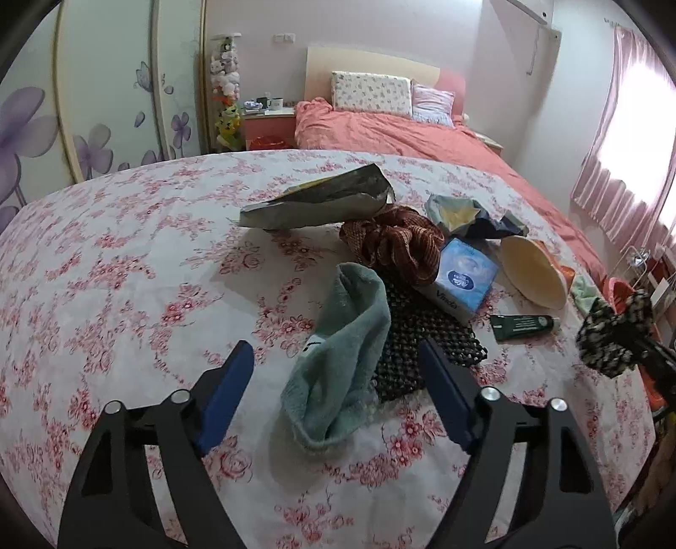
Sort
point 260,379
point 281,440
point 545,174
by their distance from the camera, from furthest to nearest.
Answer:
1. point 545,174
2. point 260,379
3. point 281,440

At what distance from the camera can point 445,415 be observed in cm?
7.7

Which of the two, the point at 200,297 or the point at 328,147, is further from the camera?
the point at 328,147

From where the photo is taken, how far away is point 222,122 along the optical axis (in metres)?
1.735

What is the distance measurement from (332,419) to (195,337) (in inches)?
4.03

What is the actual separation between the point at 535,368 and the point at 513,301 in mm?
69

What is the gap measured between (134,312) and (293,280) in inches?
5.05

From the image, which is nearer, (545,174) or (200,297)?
(200,297)

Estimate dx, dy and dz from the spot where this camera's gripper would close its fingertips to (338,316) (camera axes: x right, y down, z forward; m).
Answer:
(0.001, -0.010, 0.022)

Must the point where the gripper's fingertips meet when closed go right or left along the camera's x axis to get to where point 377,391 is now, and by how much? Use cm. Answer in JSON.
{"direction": "right", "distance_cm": 2.4}

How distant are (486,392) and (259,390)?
0.115m

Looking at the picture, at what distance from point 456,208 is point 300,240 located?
161 millimetres

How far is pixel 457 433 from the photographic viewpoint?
0.065 metres

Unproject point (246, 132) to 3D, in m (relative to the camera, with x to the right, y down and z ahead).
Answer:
(-0.700, -1.112, 1.727)

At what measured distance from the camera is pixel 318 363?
12.0 cm

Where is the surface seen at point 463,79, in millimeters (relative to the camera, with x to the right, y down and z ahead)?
(1219, -1885, 1742)

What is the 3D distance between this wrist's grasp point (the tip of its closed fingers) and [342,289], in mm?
38

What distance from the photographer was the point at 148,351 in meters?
0.135

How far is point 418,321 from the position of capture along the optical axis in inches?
6.77

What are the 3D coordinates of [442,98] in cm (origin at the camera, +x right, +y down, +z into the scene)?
(95.7, -159.9, 181.3)

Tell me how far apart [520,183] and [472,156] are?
0.360 meters

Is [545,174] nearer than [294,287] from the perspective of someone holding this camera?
No

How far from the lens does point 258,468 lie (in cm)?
10.2

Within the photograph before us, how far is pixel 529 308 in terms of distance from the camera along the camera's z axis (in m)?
0.196

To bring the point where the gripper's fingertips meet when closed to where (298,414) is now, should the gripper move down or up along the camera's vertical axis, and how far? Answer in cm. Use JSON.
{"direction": "down", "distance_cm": 2.7}

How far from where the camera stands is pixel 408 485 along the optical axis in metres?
0.101

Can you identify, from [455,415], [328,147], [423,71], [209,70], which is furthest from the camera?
[423,71]
